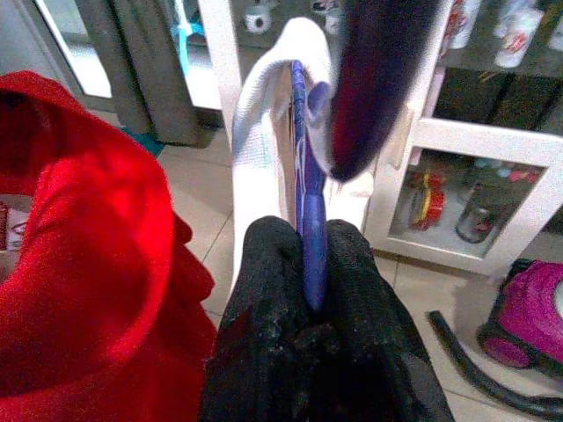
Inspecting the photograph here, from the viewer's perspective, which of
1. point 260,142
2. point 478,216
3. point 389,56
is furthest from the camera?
point 478,216

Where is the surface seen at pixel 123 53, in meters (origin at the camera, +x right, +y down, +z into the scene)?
(-0.498, -0.493, 1.137)

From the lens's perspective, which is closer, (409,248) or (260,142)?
(260,142)

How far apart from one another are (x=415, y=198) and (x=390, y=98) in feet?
2.98

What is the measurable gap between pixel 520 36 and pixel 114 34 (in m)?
1.06

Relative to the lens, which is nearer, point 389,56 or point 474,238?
point 389,56

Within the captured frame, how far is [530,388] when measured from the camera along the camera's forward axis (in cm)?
80.9

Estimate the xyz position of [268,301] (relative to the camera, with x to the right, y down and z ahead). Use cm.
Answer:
(-0.2, 1.7, 6.4)

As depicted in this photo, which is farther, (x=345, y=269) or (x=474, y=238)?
(x=474, y=238)

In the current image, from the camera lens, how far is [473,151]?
2.274 ft

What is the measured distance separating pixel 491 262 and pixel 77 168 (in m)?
0.95

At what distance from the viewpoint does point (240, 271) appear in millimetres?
76

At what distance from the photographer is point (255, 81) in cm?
15.0

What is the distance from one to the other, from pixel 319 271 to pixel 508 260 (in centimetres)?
96.4

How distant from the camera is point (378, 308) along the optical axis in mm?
64

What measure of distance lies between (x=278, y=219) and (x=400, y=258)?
40.53 inches

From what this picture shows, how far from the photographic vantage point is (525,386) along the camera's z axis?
2.663ft

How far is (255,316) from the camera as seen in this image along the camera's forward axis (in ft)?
0.20

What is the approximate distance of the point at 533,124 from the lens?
2.100ft

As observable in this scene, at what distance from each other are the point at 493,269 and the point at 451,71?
0.54 meters

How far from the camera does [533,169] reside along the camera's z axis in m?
0.68

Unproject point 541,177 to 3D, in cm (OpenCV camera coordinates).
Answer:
(49.8, -5.8, 67.4)

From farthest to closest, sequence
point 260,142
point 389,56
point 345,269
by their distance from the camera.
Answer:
point 260,142
point 345,269
point 389,56
